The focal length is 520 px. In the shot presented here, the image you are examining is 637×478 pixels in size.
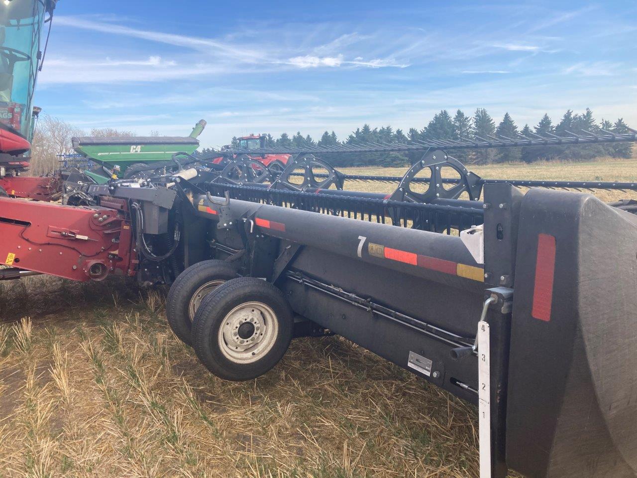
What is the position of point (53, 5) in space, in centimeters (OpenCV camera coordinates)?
(-333, -294, 657)

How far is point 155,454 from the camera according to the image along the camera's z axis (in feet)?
8.29

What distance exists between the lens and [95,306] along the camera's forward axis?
16.8 ft

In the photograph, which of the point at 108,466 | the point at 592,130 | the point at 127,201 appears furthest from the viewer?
the point at 127,201

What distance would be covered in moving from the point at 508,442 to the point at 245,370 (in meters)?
1.64

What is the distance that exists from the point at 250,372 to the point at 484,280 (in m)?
1.68

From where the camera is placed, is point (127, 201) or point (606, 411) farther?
point (127, 201)

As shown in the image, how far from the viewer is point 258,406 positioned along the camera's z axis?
2992 mm

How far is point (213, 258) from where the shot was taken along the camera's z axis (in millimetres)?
4957

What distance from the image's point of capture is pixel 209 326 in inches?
116

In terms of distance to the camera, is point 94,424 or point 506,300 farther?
point 94,424

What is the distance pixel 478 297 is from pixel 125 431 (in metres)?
1.94

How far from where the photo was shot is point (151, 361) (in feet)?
12.0

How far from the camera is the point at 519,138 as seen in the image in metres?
4.24

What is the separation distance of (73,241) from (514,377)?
3.73 metres

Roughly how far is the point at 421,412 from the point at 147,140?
12.2 meters

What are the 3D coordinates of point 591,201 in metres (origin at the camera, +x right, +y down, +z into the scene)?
(0.84, -0.12, 1.60)

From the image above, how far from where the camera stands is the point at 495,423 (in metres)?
1.84

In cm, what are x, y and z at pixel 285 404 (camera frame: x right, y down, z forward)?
(-19, 96, 302)

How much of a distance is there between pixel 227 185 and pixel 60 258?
1983 mm

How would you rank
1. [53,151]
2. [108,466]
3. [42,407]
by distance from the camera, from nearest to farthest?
[108,466] → [42,407] → [53,151]

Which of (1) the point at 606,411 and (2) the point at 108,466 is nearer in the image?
(1) the point at 606,411

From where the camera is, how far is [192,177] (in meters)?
4.83
